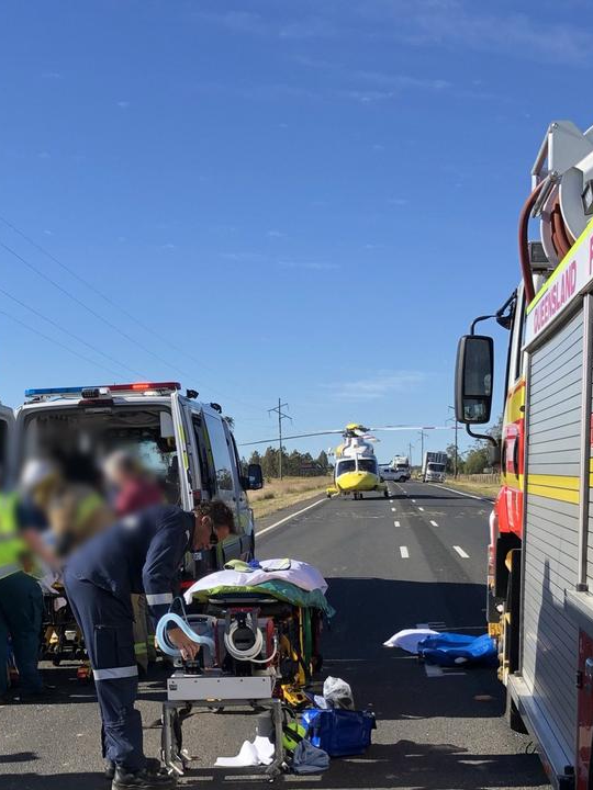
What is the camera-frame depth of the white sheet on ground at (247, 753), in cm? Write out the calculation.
Edge pixels: (213, 763), (274, 759)
Physical span parallel to the image plane ≈ 33.4 cm
Span in the image = √((274 - 213)² + (763 - 759)²) = 61 px
Focal length ≈ 990 px
Distance from the camera = focal length · physical span / span in the image = 990 · 33.4 / 61 = 542.1 cm
